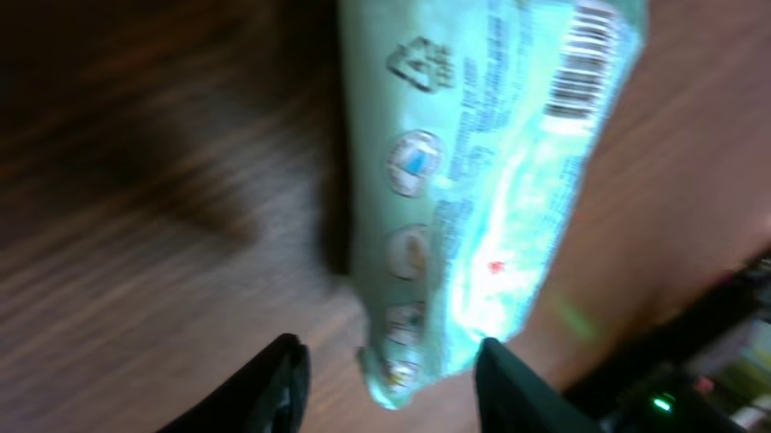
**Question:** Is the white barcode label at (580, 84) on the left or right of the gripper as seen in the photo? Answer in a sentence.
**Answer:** In the photo, the white barcode label at (580, 84) is found to the right of the gripper.

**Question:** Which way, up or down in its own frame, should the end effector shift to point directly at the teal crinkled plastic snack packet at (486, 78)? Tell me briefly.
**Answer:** Move the gripper up.

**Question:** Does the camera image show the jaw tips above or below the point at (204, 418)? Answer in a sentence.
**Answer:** In the camera image, the jaw tips are above the point at (204, 418).

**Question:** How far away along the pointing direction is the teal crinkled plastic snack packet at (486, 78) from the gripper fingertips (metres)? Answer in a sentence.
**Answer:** In the gripper's forward direction, the gap from the tips to the teal crinkled plastic snack packet at (486, 78) measures 0.010m.

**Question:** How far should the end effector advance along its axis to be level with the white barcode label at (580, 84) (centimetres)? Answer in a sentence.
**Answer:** To be level with the white barcode label at (580, 84), the gripper must still advance 1.9cm.

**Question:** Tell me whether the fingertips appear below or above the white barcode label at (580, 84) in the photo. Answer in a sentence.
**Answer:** In the photo, the fingertips are below the white barcode label at (580, 84).

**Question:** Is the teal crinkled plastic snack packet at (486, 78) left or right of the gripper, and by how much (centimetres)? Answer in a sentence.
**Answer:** The sideways correction needed to align the end effector with the teal crinkled plastic snack packet at (486, 78) is 2.0cm right.

